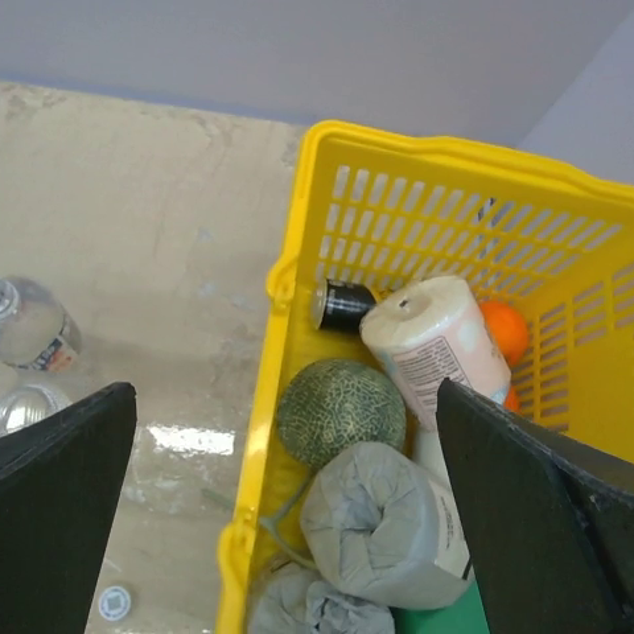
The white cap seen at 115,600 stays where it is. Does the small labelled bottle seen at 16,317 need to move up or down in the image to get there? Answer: Down.
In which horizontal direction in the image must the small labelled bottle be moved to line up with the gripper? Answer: Right.
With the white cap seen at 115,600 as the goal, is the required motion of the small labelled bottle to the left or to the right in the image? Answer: Right.
